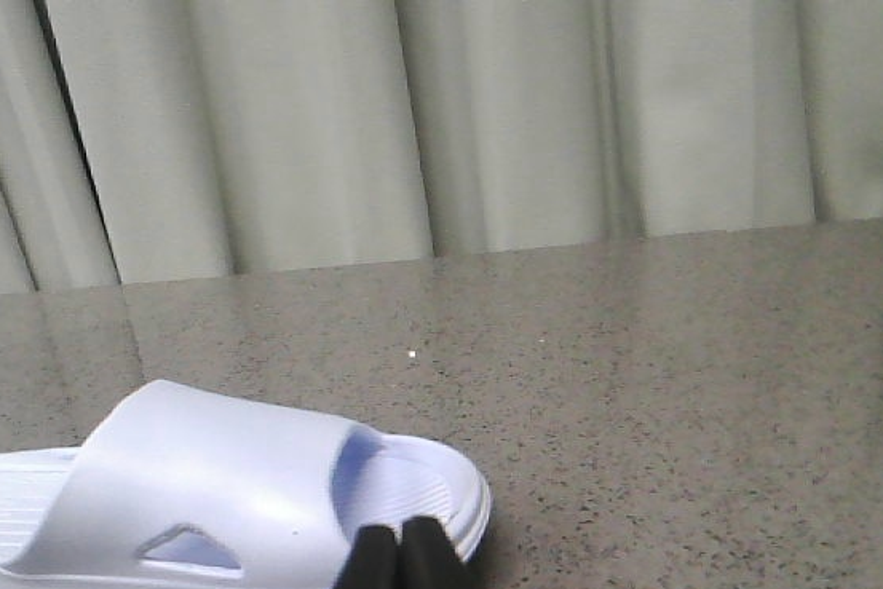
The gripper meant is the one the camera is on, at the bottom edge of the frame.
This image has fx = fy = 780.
Tell me the sideways offset of the slipper seen at 187,511 relative to the end effector.
(a) 2.4 in to the left
(b) 2.4 in to the right
-> a
How far forward along the tool axis does the slipper seen at 187,511 sit relative to the gripper's fingertips?
(a) 2.3 in
(b) 4.1 in
-> b
